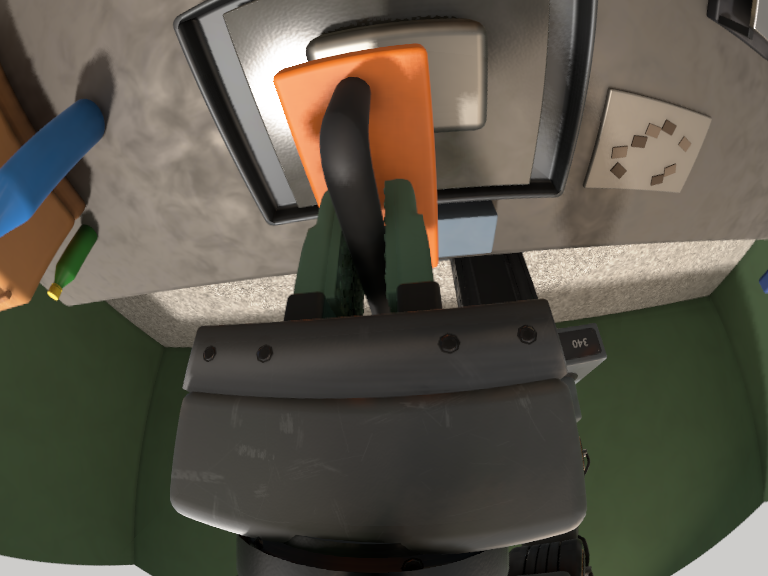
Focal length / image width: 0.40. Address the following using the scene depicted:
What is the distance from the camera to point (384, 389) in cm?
6.0

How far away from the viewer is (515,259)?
0.981m

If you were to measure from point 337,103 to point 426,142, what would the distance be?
5.3 cm

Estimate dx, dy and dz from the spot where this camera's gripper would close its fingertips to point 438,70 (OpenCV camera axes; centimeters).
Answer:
(4.5, -13.2, 5.6)

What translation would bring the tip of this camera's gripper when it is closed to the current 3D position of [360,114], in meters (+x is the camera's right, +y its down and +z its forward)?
(-0.002, -0.018, -0.053)

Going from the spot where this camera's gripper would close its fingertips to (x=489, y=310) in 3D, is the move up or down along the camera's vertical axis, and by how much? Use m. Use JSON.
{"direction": "down", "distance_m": 0.035}

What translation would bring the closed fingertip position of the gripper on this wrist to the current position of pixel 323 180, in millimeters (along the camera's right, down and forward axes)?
(-24, -20, 5)

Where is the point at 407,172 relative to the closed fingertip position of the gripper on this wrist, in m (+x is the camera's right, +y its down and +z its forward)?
(0.015, -0.022, 0.003)

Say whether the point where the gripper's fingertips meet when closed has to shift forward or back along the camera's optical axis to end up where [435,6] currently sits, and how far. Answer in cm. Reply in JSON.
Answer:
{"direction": "forward", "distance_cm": 4.0}

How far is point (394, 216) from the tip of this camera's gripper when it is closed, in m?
0.031

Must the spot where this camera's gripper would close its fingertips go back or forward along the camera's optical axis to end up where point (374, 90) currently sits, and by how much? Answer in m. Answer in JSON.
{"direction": "back", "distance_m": 0.029}

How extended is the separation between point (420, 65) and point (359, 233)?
2.68 inches

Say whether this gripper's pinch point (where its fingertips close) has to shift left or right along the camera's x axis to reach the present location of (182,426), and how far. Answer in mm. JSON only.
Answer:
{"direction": "left", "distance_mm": 46}

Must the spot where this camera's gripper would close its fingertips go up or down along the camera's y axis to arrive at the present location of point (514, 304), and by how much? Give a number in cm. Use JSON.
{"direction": "down", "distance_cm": 3.4}

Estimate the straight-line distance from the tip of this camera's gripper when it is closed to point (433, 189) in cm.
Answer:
3.5

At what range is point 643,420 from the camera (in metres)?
1.569

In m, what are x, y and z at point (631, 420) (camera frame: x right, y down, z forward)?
(1.874, 1.003, 1.602)

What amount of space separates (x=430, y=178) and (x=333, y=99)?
0.213ft

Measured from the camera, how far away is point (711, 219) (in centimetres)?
35.2

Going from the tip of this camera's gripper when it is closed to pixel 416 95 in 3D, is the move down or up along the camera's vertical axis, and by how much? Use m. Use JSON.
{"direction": "up", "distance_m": 0.044}
